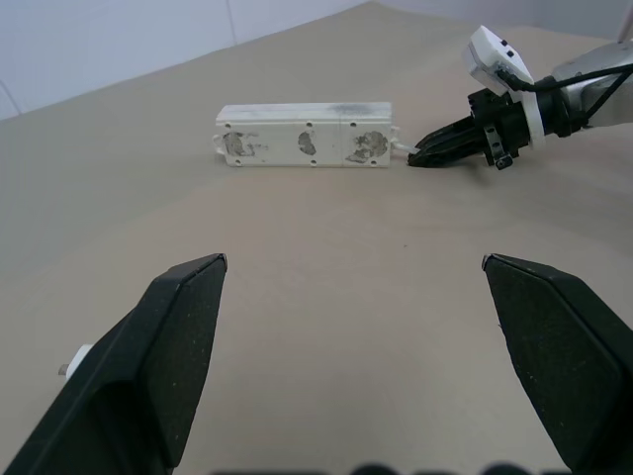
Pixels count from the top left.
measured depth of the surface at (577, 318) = 6.7 cm
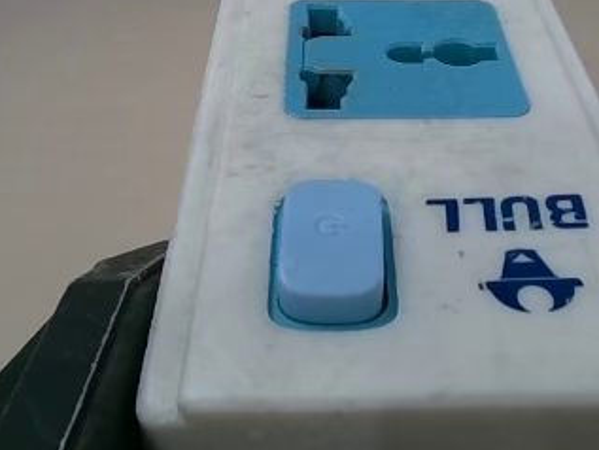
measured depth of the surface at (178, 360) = 6.7 cm
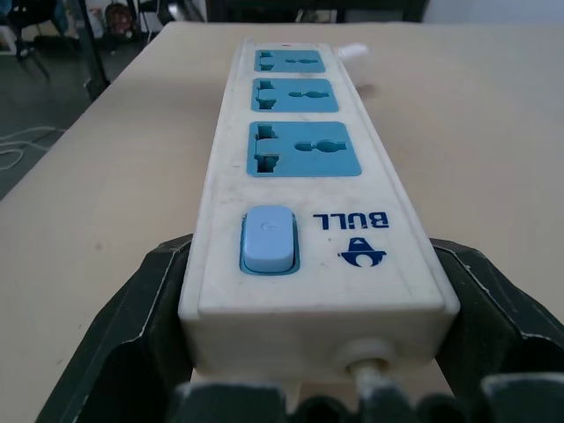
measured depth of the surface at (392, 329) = 6.6 cm
